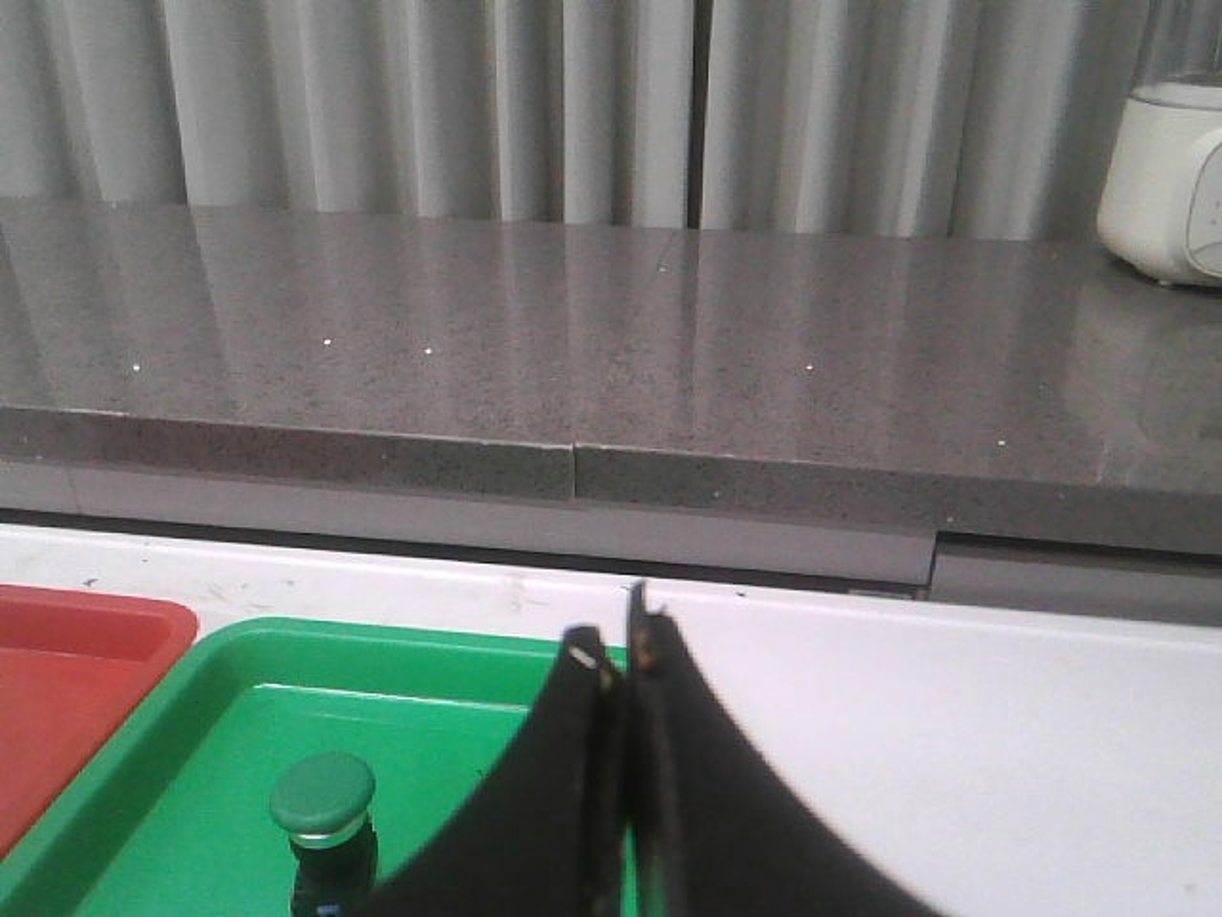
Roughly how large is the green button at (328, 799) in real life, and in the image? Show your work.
Physical span ≈ 3.4 cm
Endpoints: (294, 765), (357, 828)
Apparent span = √((357 - 294)² + (828 - 765)²) = 89 px
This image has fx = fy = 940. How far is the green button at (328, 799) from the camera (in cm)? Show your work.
Distance from the camera = focal length × physical span / apparent span = 940 × 3.4 / 89 = 35.9 cm
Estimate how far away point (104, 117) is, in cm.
116.2
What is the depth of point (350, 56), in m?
1.115
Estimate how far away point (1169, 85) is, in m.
0.848
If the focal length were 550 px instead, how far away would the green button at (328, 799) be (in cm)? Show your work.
Distance from the camera = focal length × physical span / apparent span = 550 × 3.4 / 89 = 21.0 cm
